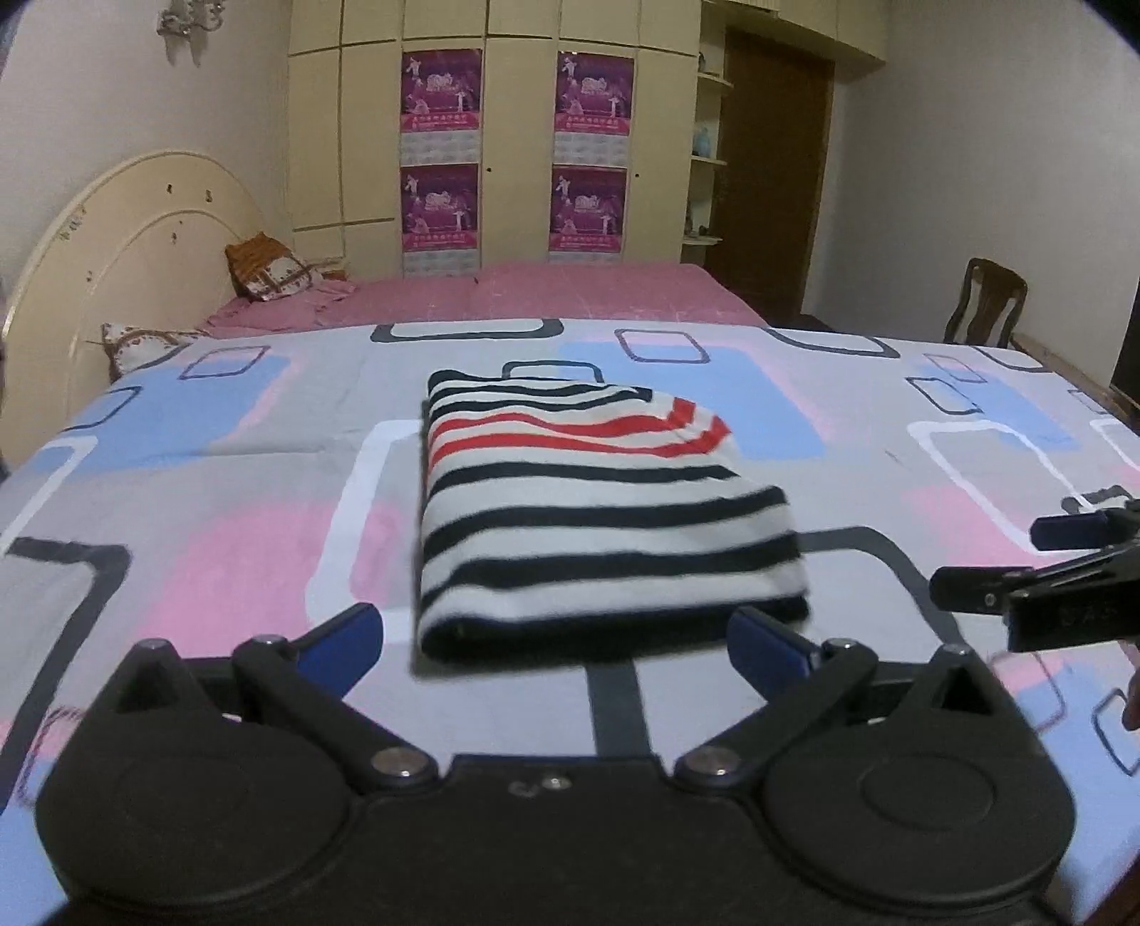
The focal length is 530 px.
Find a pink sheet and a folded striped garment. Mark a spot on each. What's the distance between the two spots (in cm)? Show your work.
Pink sheet: pixel (585, 293), depth ≈ 167.7 cm
Folded striped garment: pixel (599, 513), depth ≈ 28.8 cm
Gap in the image plane ≈ 65.0 cm
Depth gap = 167.7 − 28.8 = 138.9 cm
Straight-line distance = √(gap in the image plane² + depth gap²) = √(65.0² + 138.9²) = 153.4 cm
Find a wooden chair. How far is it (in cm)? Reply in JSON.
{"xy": [987, 303], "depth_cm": 183.6}
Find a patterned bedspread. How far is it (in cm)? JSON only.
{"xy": [214, 556], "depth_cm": 29.0}
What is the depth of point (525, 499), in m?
0.288
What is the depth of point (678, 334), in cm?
68.6
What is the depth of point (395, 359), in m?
0.567
